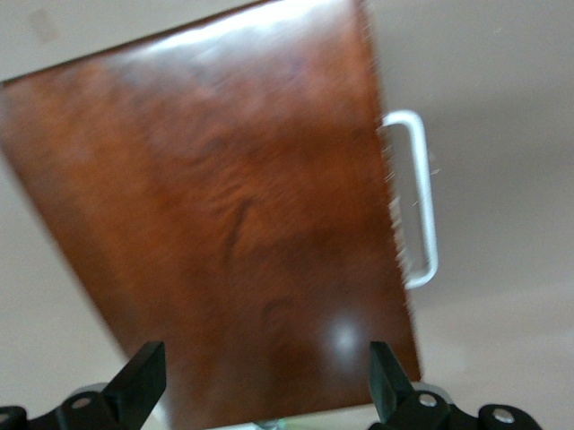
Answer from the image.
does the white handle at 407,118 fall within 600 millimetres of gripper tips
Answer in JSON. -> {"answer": true}
